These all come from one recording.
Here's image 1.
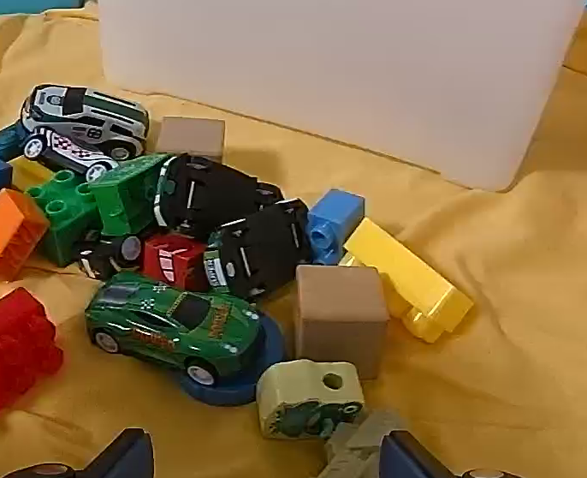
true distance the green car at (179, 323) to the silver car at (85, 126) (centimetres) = 13
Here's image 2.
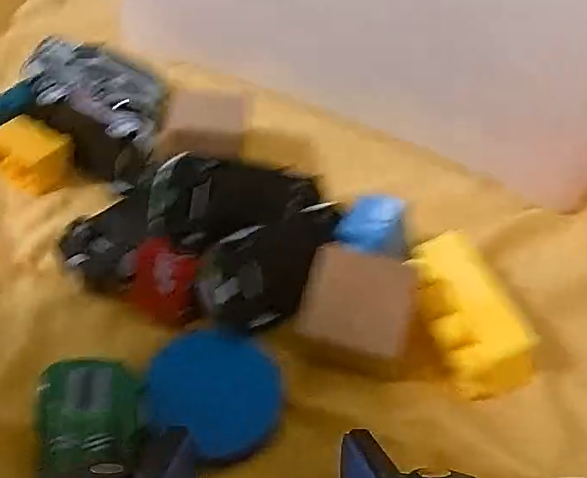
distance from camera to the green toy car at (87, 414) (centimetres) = 15
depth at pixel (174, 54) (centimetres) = 30
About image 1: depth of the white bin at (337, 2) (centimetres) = 28
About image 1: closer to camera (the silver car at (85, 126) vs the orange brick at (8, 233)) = orange brick
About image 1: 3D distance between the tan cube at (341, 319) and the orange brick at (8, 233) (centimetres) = 13
